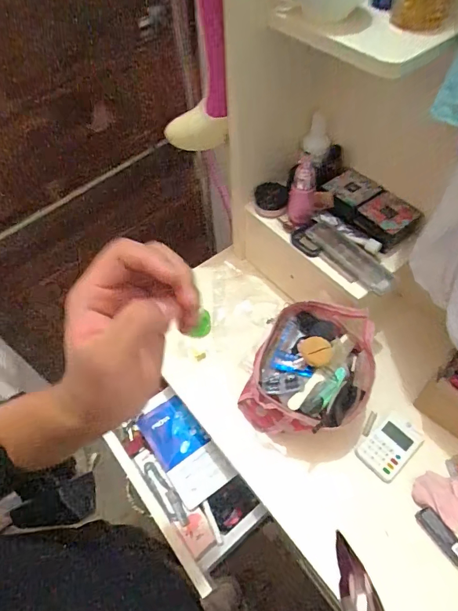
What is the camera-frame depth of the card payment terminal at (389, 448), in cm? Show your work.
Edges: (410, 423), (368, 468)
Actual size parallel to the image plane ~ 8.6 cm
Size in the image = sqrt((410 - 368)**2 + (468 - 423)**2) = 62 px
Focal length ~ 400 px
Distance from the camera = focal length * actual size / size in the image = 400 * 8.6 / 62 = 55.5 cm
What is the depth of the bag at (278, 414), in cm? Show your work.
Edges: (244, 386), (372, 386)
Actual size parallel to the image plane ~ 18.3 cm
Size in the image = 372 - 244 = 128 px
Distance from the camera = focal length * actual size / size in the image = 400 * 18.3 / 128 = 57.2 cm
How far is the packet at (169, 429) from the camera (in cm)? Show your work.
Edges: (153, 408), (188, 457)
Actual size parallel to the image plane ~ 9.9 cm
Size in the image = sqrt((188 - 153)**2 + (457 - 408)**2) = 60 px
Distance from the camera = focal length * actual size / size in the image = 400 * 9.9 / 60 = 66.0 cm
